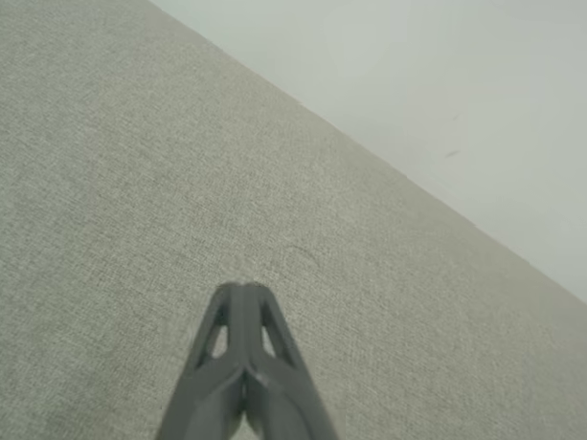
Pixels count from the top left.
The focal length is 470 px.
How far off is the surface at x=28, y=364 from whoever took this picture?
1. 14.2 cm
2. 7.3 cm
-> 1
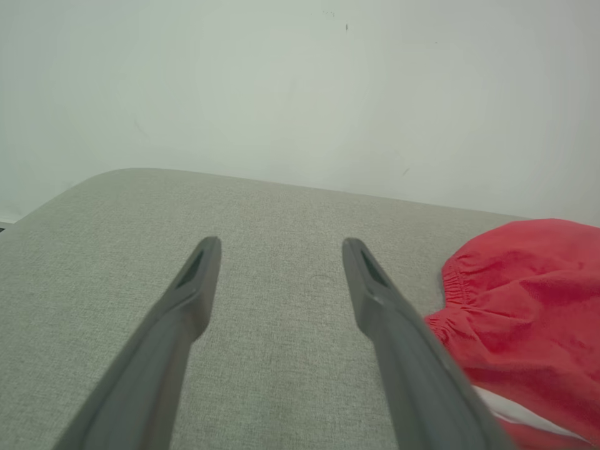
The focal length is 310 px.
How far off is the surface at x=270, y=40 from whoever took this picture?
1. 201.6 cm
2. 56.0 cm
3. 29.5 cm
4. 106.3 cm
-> 2
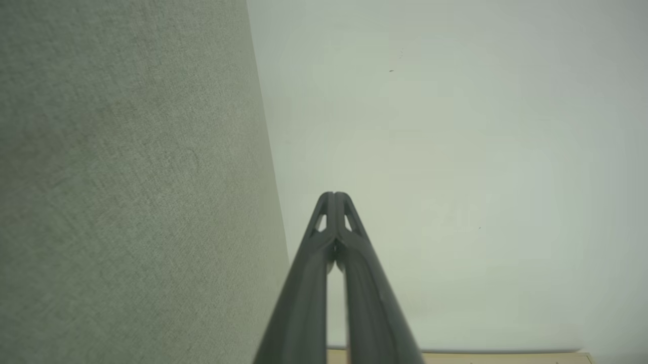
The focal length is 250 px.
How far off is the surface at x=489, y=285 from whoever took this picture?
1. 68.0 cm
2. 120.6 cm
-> 1
